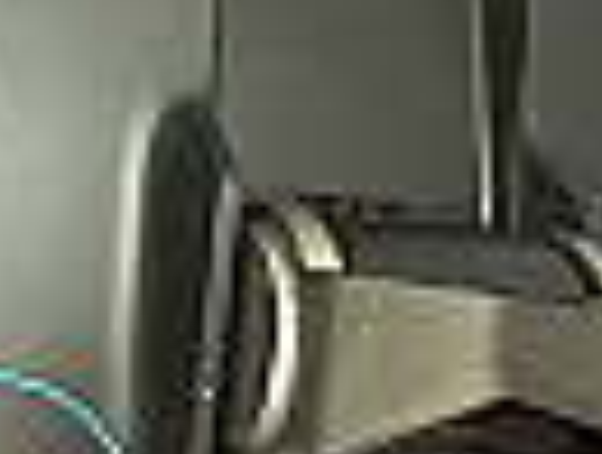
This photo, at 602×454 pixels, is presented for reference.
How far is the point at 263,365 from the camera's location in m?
0.355

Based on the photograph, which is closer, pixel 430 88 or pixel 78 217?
pixel 78 217

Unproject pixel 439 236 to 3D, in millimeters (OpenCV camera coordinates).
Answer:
(58, 5, 385)

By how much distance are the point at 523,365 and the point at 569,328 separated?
0.064 ft

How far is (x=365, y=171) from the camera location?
0.500 m

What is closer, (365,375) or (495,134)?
(365,375)

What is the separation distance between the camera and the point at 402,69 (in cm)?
51.8

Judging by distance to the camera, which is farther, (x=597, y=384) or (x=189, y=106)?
(x=189, y=106)

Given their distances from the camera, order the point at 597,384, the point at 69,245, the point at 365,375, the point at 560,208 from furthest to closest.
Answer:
the point at 560,208 → the point at 69,245 → the point at 365,375 → the point at 597,384

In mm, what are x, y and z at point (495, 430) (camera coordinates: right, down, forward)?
(63, 69, 294)

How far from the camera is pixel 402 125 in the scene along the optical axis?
51.2 cm

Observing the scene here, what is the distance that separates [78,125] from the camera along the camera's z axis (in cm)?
39.9

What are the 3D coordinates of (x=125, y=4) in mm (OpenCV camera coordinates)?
(-89, -113, 416)

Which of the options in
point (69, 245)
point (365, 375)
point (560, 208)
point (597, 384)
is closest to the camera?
point (597, 384)

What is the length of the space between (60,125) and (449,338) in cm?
21.7

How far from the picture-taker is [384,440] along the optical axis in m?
0.310

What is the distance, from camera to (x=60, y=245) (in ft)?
1.271

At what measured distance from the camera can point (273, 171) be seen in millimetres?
479

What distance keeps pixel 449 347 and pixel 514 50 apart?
28.5 centimetres

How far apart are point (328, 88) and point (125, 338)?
0.645ft

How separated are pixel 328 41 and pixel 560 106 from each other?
13.7 centimetres

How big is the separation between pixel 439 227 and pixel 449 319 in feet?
0.382

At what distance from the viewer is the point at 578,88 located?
1.725ft
